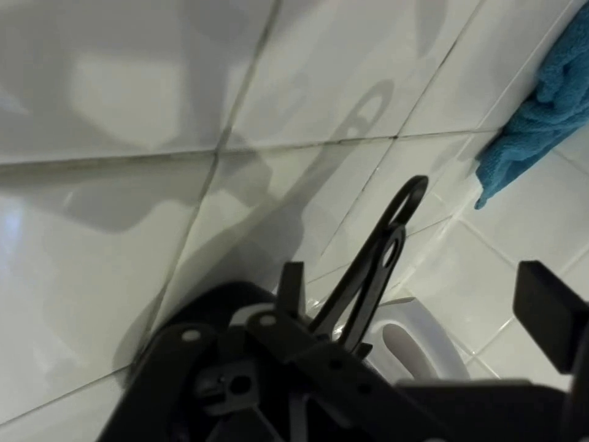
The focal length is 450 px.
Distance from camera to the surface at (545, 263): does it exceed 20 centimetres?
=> Yes
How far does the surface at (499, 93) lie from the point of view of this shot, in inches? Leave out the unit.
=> 11.1
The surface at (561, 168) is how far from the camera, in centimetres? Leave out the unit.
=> 38.7
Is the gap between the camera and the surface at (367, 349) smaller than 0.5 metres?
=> Yes
